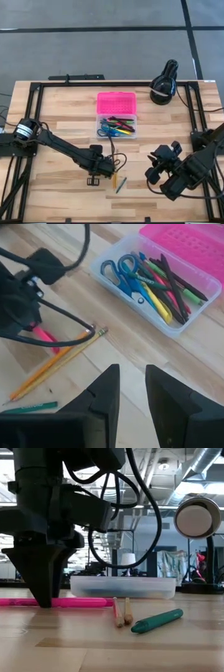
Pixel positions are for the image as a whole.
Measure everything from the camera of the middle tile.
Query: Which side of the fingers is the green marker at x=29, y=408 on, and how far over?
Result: left: 5.4 in
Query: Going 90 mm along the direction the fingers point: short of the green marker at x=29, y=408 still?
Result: yes
